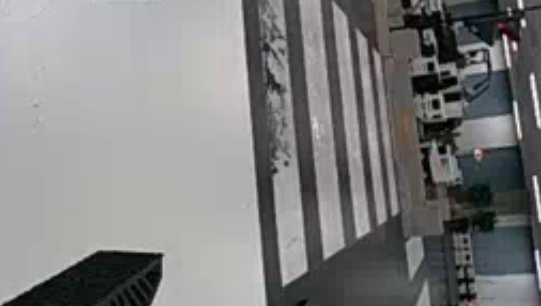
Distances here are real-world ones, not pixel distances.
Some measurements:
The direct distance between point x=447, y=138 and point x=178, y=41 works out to 994 centimetres.
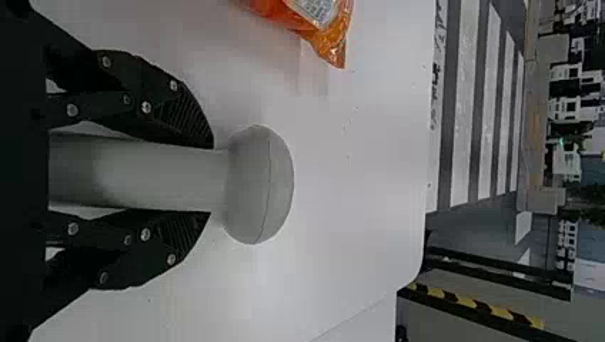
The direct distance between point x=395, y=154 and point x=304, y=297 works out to 22 centimetres.
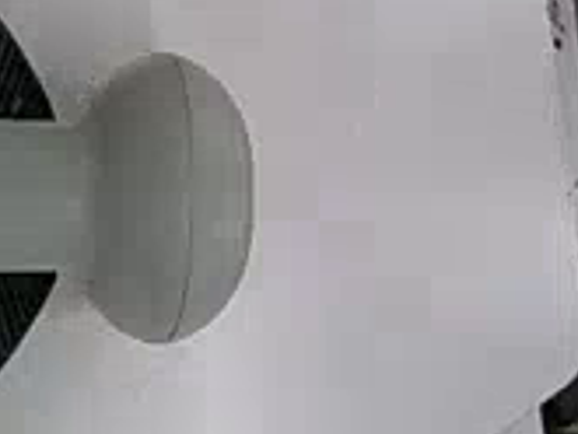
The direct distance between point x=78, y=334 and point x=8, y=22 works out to 9 centimetres.
